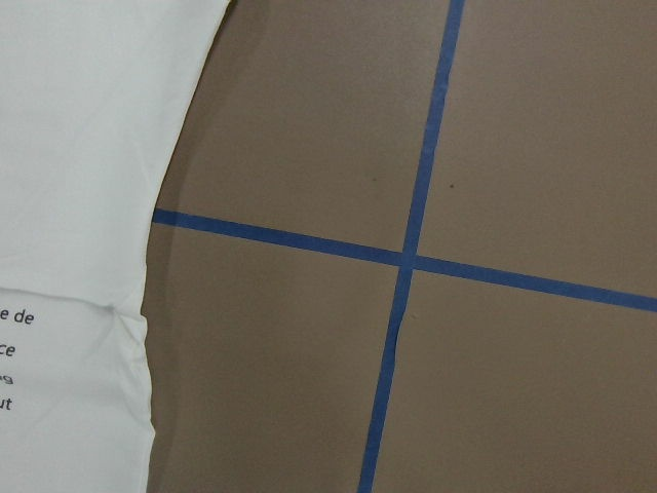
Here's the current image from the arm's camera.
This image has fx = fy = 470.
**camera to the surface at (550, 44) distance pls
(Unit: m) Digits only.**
0.331

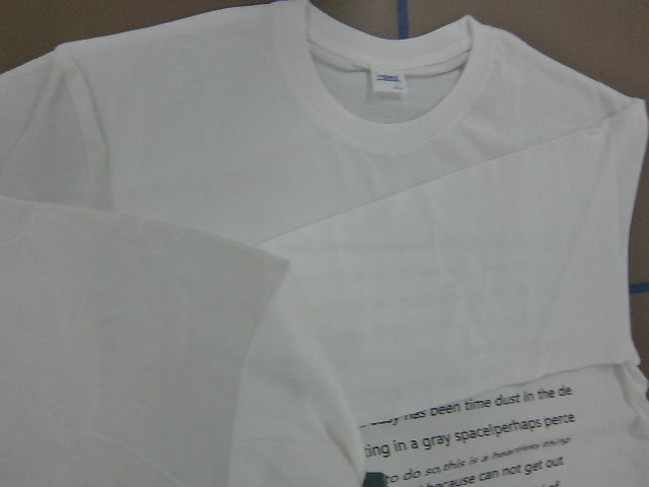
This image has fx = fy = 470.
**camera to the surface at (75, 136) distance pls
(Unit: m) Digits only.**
0.321

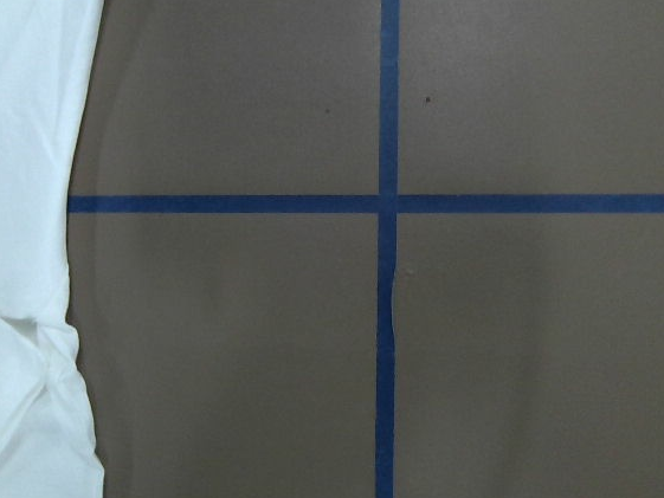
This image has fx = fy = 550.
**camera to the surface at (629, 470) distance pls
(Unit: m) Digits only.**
0.280

